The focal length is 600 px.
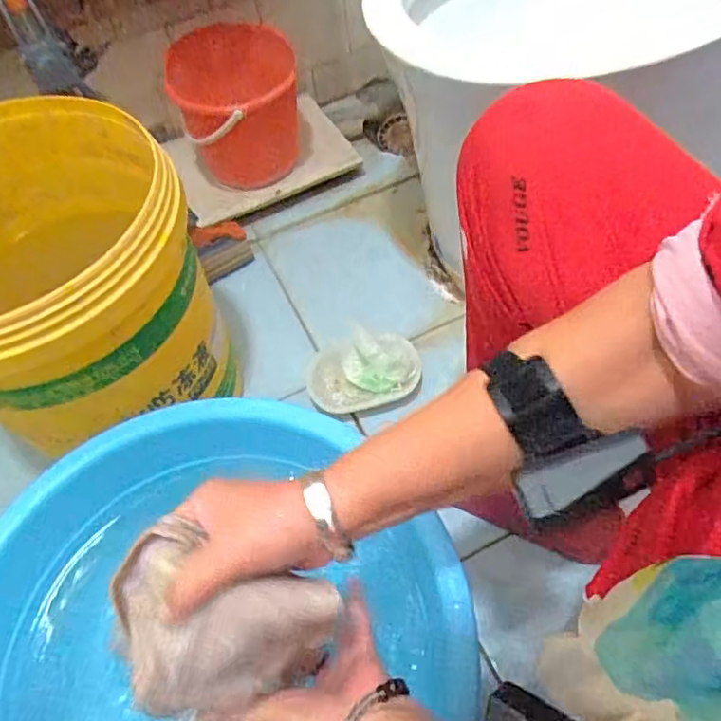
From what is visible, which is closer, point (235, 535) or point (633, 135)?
point (235, 535)

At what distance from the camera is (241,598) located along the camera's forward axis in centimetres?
33.5

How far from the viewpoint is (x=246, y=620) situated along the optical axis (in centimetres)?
33.7

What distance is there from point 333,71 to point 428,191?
0.510 m

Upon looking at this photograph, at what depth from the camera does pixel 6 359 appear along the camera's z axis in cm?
48.2

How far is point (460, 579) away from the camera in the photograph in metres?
0.505

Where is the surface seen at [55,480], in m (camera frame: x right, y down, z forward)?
(-0.291, 0.114, 0.574)

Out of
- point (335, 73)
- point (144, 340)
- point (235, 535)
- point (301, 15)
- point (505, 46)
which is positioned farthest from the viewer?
point (335, 73)

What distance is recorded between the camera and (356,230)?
3.349 feet

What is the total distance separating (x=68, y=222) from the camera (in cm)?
69.4

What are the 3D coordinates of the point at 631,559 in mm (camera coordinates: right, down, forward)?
(170, 125, 379)

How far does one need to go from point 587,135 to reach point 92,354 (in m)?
0.435

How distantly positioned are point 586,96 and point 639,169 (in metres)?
0.060

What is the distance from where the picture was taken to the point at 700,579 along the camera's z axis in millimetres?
259

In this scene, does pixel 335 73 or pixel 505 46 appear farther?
pixel 335 73

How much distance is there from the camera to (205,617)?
33.4cm

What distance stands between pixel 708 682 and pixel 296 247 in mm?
852

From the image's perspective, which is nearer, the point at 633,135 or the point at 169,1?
the point at 633,135

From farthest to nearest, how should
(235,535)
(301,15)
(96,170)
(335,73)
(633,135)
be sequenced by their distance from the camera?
(335,73)
(301,15)
(96,170)
(633,135)
(235,535)

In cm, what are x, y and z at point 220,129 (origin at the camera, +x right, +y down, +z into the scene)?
(-19.9, -32.8, 85.5)

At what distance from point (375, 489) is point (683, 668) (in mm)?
159

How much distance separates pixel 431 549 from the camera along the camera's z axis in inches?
20.16

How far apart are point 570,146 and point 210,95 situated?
728mm
